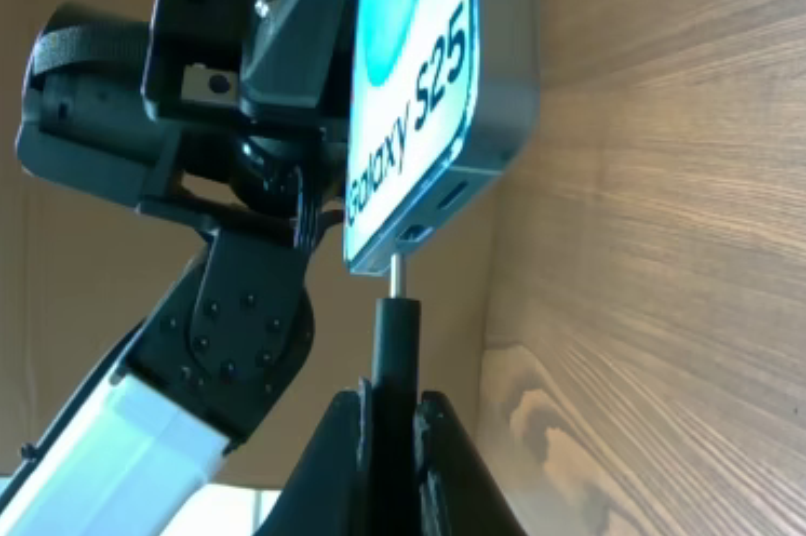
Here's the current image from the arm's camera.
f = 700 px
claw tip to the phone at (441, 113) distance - 4.4 cm.
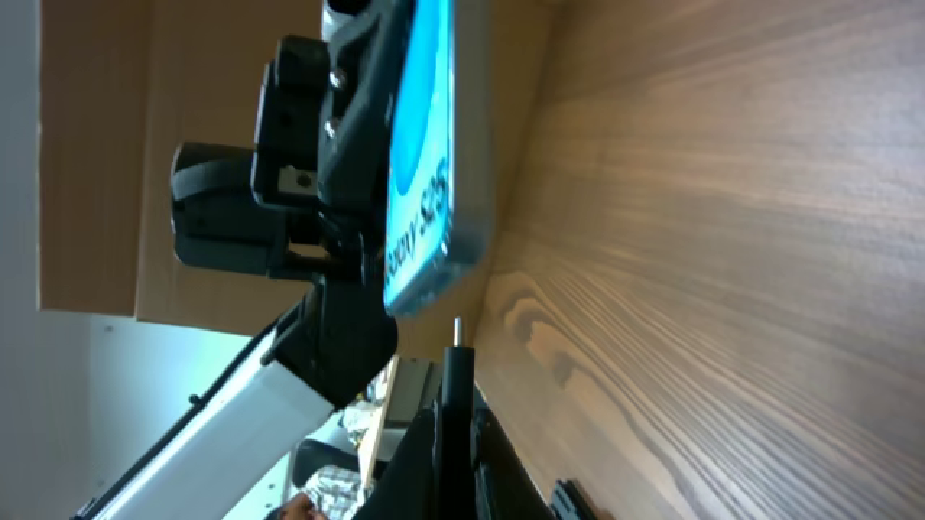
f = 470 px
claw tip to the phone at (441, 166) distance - 5.3 cm.
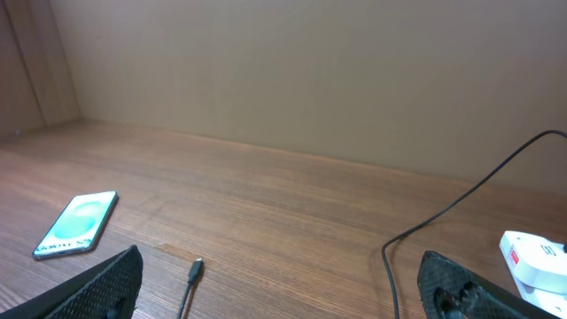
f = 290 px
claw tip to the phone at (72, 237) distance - 40.7 cm.
